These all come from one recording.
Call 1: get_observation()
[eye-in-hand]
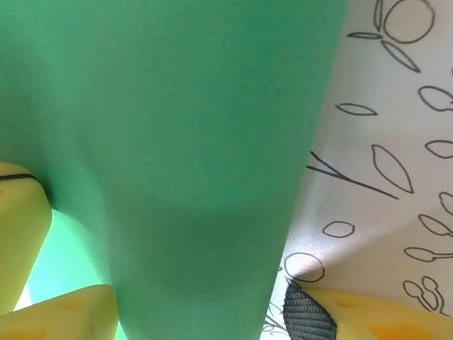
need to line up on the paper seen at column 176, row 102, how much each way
0.007 meters left / 0.053 meters up.
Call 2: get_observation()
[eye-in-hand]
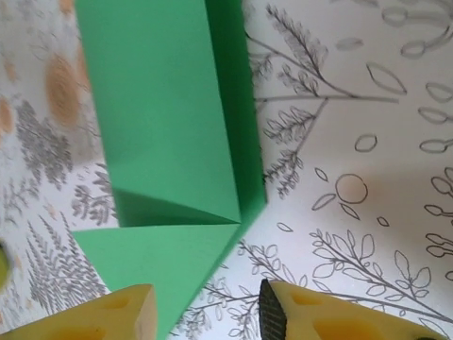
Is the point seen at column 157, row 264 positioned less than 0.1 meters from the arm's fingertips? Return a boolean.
True
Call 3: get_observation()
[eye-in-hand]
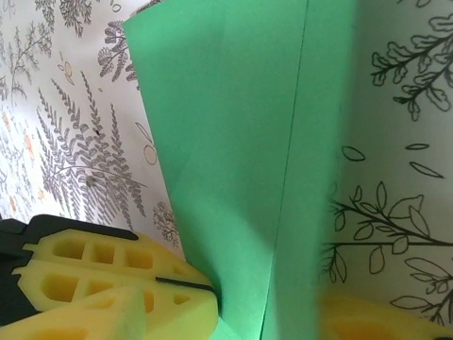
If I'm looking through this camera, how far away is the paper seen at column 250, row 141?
0.094 meters.
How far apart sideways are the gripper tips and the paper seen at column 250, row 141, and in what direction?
0.010 meters right.
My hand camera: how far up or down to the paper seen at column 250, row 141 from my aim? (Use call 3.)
0.036 meters up.
